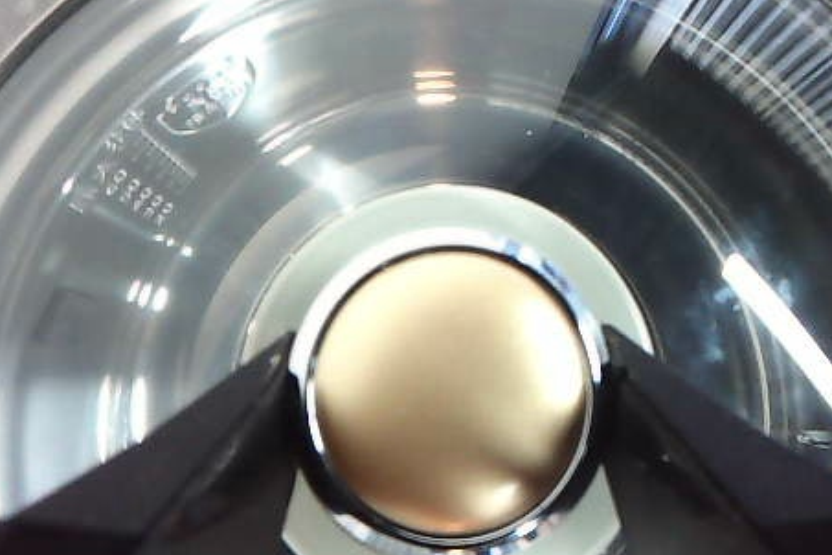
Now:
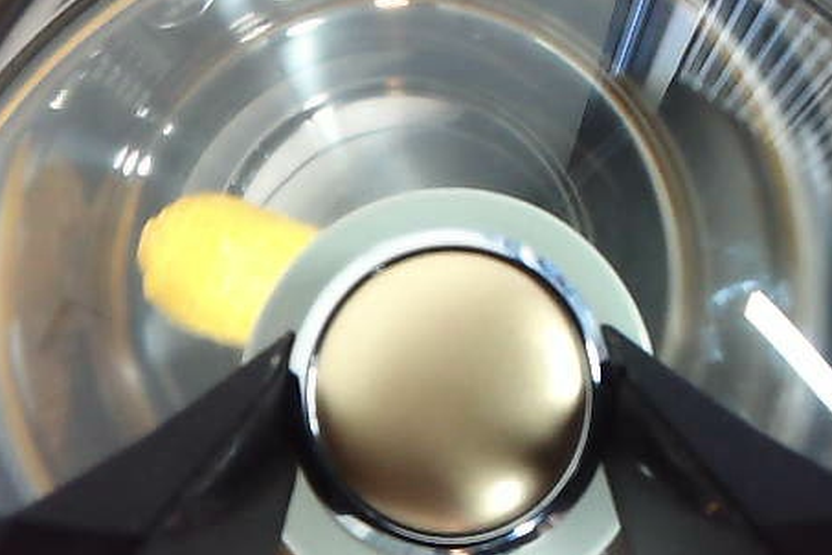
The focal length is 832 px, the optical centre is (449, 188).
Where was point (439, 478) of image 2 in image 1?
moved
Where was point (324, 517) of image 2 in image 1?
moved
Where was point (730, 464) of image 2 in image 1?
on the gripper
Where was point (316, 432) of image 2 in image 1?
moved
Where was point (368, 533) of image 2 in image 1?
moved
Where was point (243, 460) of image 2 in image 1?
on the gripper
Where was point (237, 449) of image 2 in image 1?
on the gripper
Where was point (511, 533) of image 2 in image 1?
moved
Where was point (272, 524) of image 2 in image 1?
on the gripper
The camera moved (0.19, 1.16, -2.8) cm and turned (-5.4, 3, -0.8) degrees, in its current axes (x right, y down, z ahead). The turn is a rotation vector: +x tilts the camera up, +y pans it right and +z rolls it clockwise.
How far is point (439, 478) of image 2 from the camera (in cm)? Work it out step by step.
In image 1: it moved, so can't triangulate
Estimated depth ≈ 10.5 cm
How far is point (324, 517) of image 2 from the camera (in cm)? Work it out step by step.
In image 1: it moved, so can't triangulate
Estimated depth ≈ 11.4 cm
